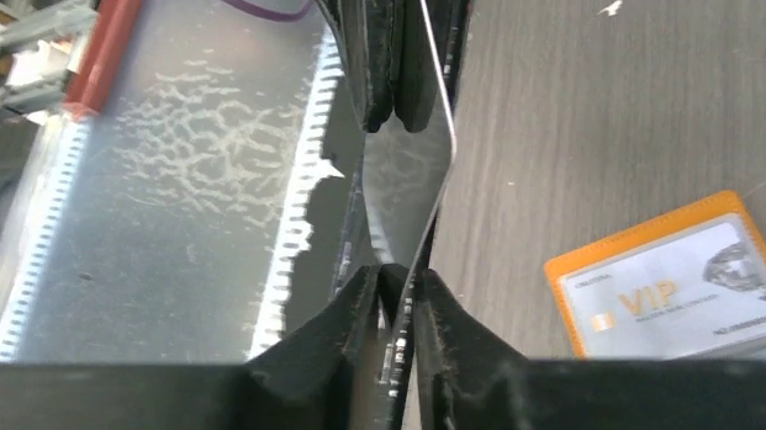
**Tell me whether the pale VIP card at pixel (677,298) sits left of the fingers. Write 1 for yes and 0 for no.**
0

**tcp to the pale VIP card at pixel (677,298) along the approach axis, how far**
approximately 5.4 centimeters

